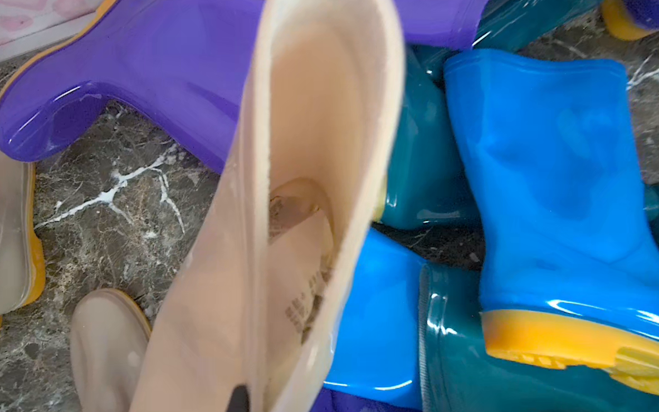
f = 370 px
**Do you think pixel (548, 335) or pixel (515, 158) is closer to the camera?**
pixel (548, 335)

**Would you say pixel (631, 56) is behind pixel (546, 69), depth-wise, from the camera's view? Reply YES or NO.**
YES

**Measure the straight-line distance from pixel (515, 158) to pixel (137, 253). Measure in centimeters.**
38.8

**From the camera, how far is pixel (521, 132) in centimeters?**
37.4

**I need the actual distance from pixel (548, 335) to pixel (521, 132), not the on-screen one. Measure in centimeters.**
16.6

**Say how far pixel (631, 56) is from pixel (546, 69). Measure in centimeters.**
19.8

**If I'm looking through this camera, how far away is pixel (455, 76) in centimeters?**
41.1

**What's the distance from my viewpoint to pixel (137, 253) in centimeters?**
39.6

